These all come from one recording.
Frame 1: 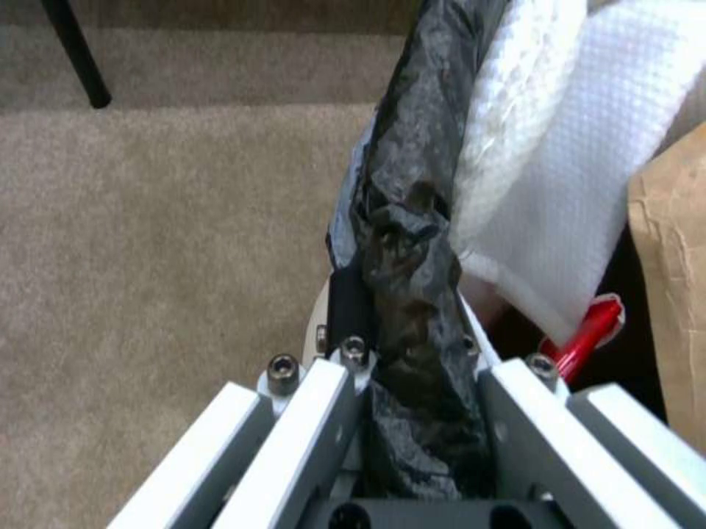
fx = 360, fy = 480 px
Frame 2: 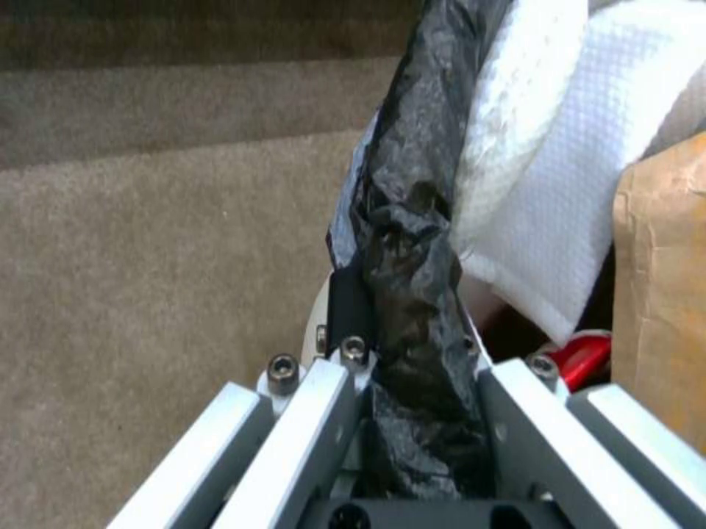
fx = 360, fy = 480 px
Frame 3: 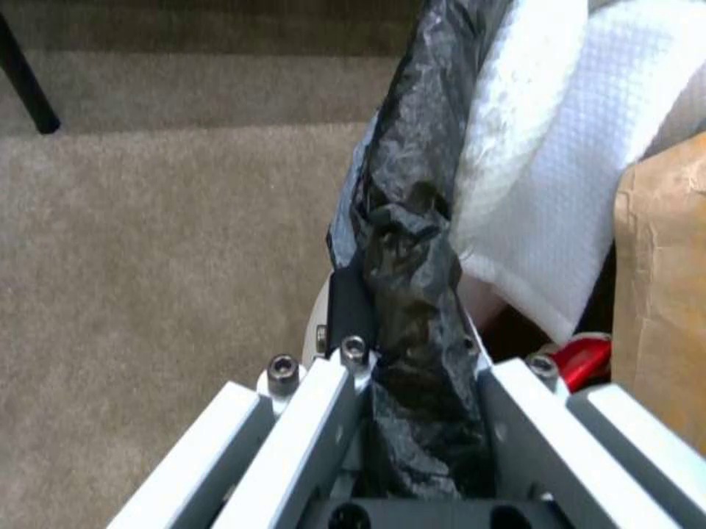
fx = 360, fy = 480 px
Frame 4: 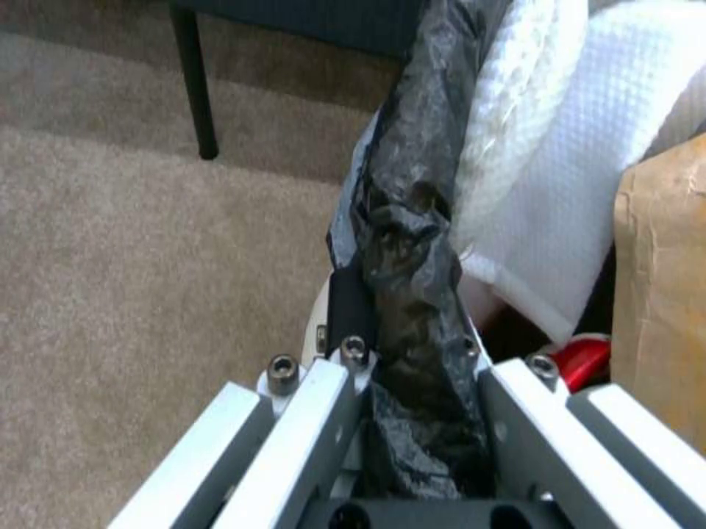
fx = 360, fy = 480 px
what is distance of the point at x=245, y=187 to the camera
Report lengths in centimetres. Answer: The camera depth at the point at x=245, y=187 is 49.2 centimetres.
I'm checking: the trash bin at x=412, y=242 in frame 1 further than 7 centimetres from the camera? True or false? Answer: true
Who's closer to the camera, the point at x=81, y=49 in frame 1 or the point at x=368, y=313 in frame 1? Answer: Of the point at x=81, y=49 in frame 1 and the point at x=368, y=313 in frame 1, the shallower in depth is the point at x=368, y=313 in frame 1.
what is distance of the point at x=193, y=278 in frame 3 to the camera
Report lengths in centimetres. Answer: The distance from the camera to the point at x=193, y=278 in frame 3 is 43.9 centimetres.
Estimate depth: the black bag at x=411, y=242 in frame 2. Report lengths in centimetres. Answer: Relative to the camera, the black bag at x=411, y=242 in frame 2 sits at a depth of 10.4 centimetres.
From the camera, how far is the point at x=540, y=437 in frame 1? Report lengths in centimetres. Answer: In camera coordinates, the point at x=540, y=437 in frame 1 has a depth of 6.8 centimetres.
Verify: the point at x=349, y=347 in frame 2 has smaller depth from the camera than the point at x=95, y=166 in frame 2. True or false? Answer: true
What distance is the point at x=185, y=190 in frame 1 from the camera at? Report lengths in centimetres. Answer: Judging by eye, the point at x=185, y=190 in frame 1 is 45.8 centimetres from the camera.
